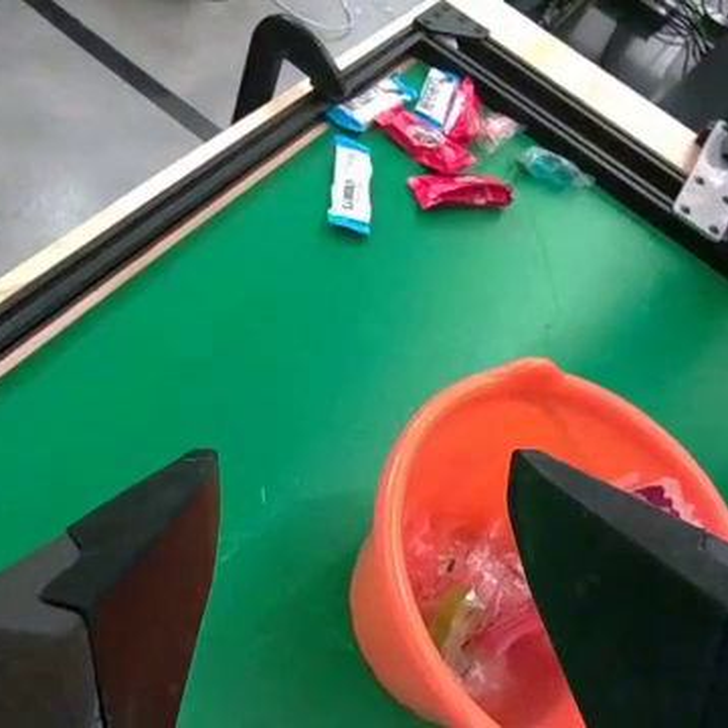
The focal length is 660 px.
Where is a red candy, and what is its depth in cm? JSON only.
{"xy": [441, 154], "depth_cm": 54.5}
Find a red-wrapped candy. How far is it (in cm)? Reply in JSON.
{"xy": [468, 191], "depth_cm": 53.5}
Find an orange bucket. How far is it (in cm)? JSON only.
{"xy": [522, 405], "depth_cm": 30.5}
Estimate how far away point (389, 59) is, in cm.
59.6
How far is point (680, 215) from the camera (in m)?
0.583
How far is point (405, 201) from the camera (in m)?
0.527
